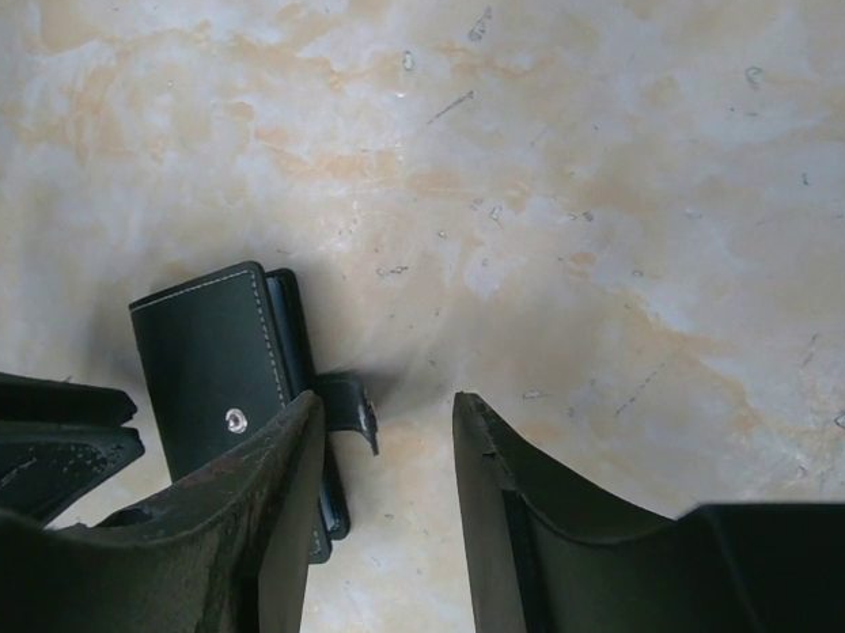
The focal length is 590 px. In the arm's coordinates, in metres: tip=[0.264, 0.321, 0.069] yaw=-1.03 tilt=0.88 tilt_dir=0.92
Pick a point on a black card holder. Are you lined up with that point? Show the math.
Black card holder: at (220, 325)
Where the gripper would land if it went straight down: (457, 373)
Error right in the picture ≈ -0.077 m
Error up in the picture ≈ 0.015 m
Picture right, in the arm's axes = (cos(yaw), sin(yaw)) = (cos(-1.03), sin(-1.03)) = (0.515, -0.857)
Picture up, in the arm's axes = (-sin(yaw), cos(yaw)) = (0.857, 0.515)
Move = error right · picture right + error up · picture up = -0.077 · (0.515, -0.857) + 0.015 · (0.857, 0.515) = (-0.027, 0.074) m
Target = tip + move = (0.264, 0.321) + (-0.027, 0.074) = (0.237, 0.395) m
Distance to move = √((-0.027)² + 0.074²) = 0.079 m
Lined up (within 0.02 m)? 0.079 ≥ 0.02, so no
